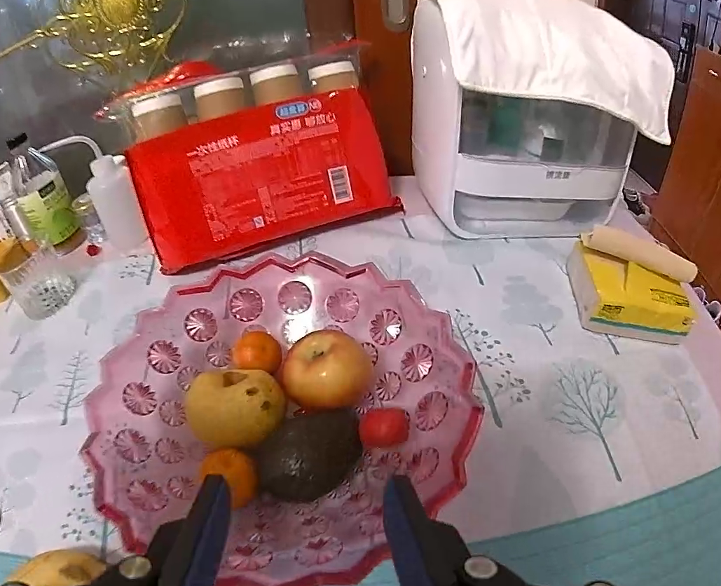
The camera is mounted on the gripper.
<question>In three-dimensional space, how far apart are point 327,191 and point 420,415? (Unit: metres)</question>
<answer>My estimate is 0.284 metres.</answer>
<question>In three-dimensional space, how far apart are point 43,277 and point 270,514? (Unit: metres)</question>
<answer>My estimate is 0.395 metres.</answer>
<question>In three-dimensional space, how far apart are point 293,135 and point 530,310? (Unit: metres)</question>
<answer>My estimate is 0.305 metres.</answer>
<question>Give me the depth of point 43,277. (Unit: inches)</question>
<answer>16.2 inches.</answer>
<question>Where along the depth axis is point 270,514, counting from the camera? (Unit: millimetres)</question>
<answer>Around 255 millimetres.</answer>
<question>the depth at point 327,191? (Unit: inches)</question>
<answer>18.7 inches from the camera.</answer>
